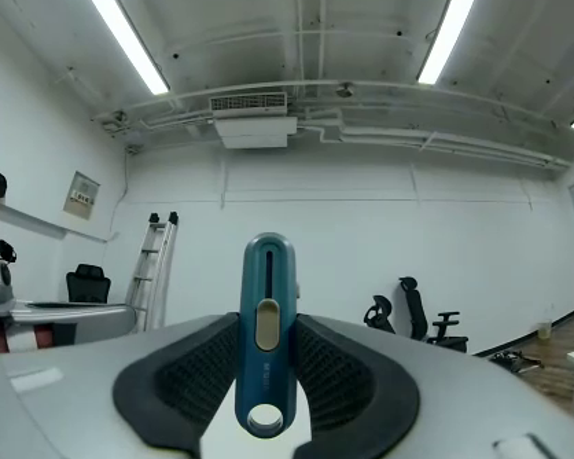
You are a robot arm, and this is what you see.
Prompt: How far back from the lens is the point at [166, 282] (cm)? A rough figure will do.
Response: 1085 centimetres

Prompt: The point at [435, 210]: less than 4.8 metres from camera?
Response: no

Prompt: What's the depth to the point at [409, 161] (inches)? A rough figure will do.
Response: 495 inches

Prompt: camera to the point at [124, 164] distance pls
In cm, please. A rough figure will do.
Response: 1280 centimetres

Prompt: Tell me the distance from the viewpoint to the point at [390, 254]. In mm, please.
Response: 10980 millimetres

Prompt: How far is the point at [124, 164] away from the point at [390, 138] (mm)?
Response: 17975 millimetres

